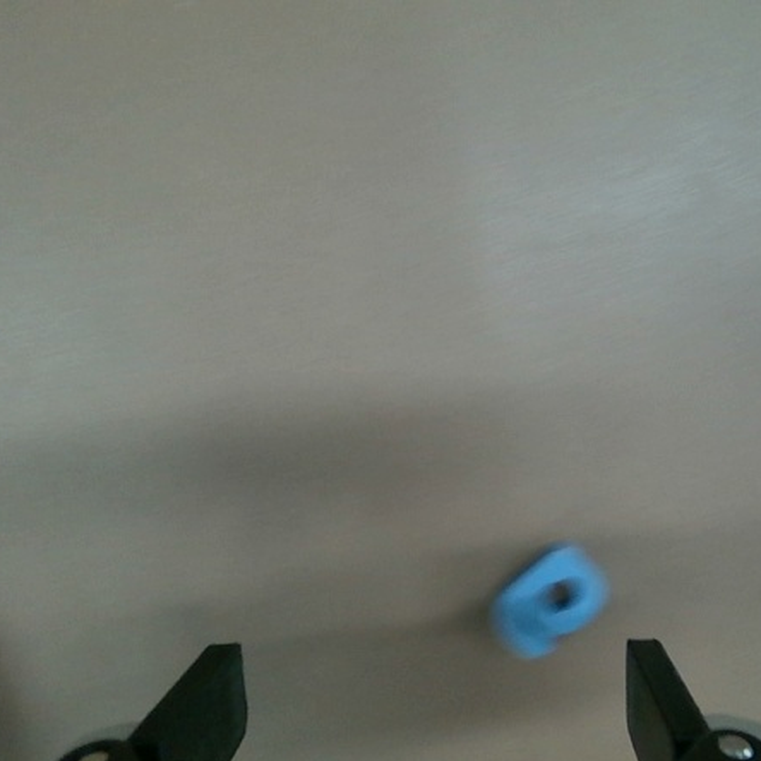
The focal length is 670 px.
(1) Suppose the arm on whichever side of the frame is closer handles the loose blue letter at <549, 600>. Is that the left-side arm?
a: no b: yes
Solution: a
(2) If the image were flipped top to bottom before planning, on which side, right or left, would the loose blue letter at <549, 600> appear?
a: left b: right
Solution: b
